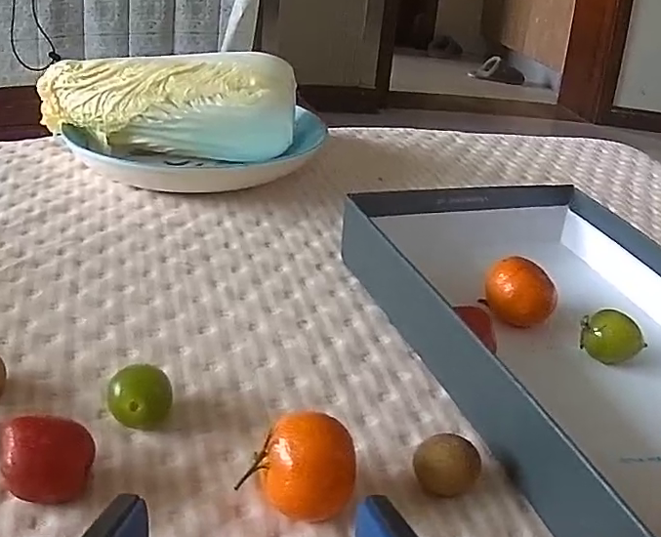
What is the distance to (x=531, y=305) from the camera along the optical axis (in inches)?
14.62

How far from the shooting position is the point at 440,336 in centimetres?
33.1

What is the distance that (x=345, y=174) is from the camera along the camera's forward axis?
1.862ft

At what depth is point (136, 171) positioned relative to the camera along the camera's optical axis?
0.47m

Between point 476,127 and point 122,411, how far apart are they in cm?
239.1

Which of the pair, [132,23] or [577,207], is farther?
[132,23]

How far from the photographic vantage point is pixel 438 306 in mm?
329

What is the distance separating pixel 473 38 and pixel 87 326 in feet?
12.09

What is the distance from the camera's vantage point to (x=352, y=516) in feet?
0.85

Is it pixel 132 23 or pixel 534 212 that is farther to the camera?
pixel 132 23

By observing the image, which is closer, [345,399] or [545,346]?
[345,399]

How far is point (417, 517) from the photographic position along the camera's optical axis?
26.2 cm

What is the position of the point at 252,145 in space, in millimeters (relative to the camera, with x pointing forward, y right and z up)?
(524, -56, 90)

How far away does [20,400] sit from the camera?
29.3cm

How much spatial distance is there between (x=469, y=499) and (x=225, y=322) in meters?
0.15

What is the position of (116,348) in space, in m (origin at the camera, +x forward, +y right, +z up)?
(0.337, -0.102, -0.037)

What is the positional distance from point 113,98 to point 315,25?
1838 mm

